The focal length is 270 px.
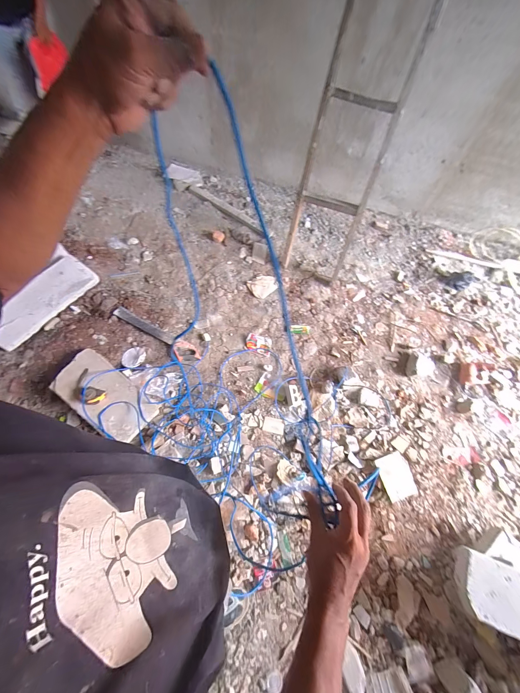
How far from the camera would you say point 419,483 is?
4.221ft

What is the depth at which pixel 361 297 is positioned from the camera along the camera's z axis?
1843 millimetres

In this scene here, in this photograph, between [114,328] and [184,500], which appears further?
[114,328]

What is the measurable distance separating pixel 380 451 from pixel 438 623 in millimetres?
637

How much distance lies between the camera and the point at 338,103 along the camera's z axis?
1.566m

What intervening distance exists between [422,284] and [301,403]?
4.229ft

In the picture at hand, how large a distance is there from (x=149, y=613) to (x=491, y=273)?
8.518 ft

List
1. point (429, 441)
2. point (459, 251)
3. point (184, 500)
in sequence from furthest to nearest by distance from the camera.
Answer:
point (459, 251)
point (429, 441)
point (184, 500)

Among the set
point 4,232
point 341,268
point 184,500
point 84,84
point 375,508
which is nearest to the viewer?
point 84,84

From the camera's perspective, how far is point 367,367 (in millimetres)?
1601

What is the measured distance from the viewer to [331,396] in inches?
58.05

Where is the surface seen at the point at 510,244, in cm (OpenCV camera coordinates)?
(189.3, -77.4, 200.8)

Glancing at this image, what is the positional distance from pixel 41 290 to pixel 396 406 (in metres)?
1.950

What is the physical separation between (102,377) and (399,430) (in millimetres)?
1529

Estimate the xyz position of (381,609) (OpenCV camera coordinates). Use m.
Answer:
(0.479, 1.041, 1.051)

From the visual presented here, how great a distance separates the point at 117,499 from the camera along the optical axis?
28.5cm

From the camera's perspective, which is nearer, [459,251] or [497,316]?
[497,316]

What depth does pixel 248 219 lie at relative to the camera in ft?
6.626

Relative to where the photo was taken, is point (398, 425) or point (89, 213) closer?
point (398, 425)

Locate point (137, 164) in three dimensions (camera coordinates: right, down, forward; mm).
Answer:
(-870, -1286, 1881)

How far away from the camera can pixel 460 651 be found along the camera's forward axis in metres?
1.000

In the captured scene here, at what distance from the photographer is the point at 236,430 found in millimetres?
1355

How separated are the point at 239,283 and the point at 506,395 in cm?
170.1
